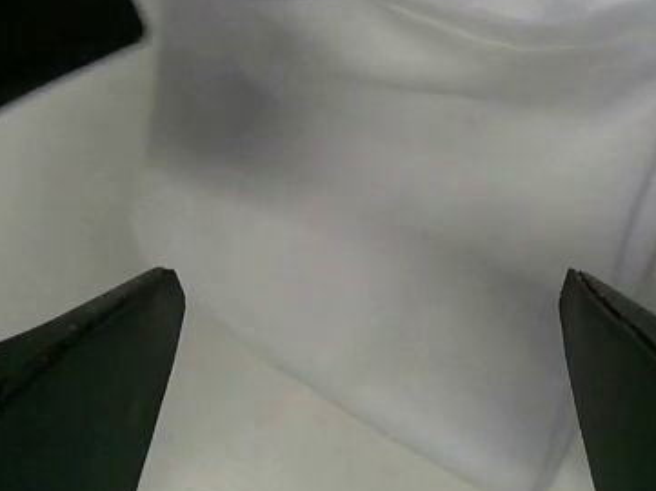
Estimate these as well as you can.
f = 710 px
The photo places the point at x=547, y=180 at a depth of 24 cm.
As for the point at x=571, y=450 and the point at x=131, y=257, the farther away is the point at x=131, y=257.
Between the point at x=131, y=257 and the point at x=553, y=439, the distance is 24 cm.
